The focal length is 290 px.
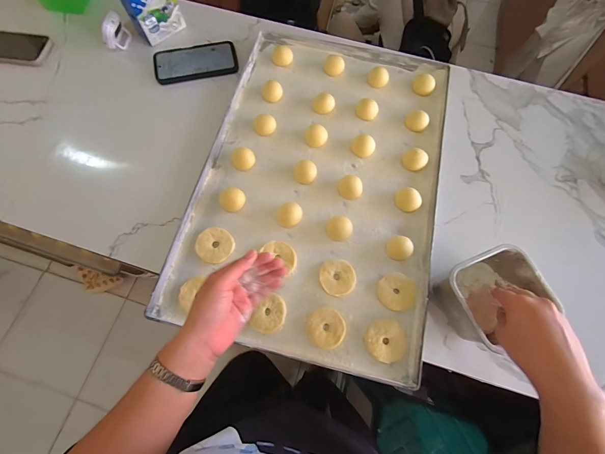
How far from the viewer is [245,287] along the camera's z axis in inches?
14.46

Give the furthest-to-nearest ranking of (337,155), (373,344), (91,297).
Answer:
(91,297) > (337,155) > (373,344)

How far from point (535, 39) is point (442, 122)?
0.940 metres

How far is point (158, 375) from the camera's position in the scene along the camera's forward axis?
284 mm

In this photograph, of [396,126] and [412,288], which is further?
[396,126]

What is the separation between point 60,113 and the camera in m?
0.564

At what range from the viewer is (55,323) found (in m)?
1.179

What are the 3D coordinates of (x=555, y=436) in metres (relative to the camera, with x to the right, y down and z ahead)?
(0.233, 0.194, 0.263)

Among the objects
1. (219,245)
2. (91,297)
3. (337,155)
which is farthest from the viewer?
(91,297)

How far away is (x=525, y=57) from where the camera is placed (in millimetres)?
1093

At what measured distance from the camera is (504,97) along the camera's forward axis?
58.6cm

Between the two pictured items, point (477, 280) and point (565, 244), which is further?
point (565, 244)

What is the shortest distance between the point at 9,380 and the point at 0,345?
0.489 feet

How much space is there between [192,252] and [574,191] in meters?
0.690

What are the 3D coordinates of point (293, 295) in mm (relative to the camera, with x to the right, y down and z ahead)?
(-15, 109, 450)

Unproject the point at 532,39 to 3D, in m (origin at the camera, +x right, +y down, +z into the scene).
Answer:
(0.867, -0.706, 1.075)

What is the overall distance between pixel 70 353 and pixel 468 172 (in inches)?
57.90

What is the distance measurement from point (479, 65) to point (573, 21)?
803mm

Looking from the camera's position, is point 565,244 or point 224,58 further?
point 224,58

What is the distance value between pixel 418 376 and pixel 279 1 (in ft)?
4.638

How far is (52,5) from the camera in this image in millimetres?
593

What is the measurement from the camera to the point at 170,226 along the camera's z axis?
493mm

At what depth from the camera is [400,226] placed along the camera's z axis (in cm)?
49.5
